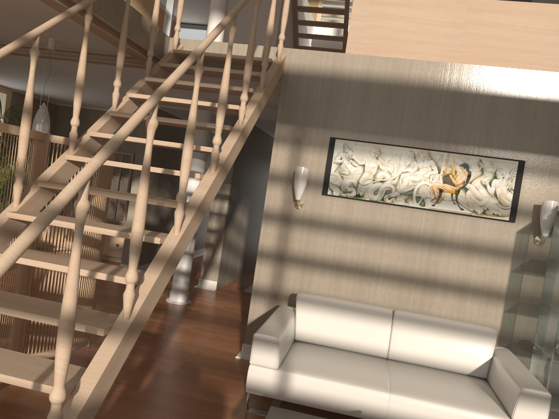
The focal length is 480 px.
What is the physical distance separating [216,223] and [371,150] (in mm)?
3169

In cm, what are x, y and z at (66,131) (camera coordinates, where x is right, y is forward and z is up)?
(-362, 823, 132)

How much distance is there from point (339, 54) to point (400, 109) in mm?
693

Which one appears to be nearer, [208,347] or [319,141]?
[319,141]

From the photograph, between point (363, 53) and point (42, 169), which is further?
point (363, 53)

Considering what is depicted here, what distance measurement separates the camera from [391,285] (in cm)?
399

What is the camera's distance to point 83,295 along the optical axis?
3641 mm

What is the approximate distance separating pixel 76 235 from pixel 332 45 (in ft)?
36.0

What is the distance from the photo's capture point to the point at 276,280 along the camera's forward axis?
417cm

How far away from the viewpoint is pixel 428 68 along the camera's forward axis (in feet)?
12.8

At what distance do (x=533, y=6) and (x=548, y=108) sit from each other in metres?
0.89

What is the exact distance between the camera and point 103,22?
335 centimetres

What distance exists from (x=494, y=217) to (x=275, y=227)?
177 cm

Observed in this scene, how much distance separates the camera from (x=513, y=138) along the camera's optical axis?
3.80m

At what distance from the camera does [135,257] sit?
201 centimetres

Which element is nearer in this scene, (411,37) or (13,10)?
(13,10)

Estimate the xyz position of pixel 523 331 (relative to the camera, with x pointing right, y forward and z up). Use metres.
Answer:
(1.92, 3.80, -0.96)

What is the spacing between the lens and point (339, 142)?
13.3ft

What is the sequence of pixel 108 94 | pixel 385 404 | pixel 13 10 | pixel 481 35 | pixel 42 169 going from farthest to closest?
pixel 108 94 → pixel 481 35 → pixel 13 10 → pixel 42 169 → pixel 385 404

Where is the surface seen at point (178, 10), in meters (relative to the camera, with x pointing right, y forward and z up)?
(-0.87, 4.16, 1.72)

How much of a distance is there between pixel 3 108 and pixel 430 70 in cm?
617

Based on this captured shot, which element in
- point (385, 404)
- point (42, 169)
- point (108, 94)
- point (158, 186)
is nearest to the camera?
point (385, 404)

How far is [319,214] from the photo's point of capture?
4.09m
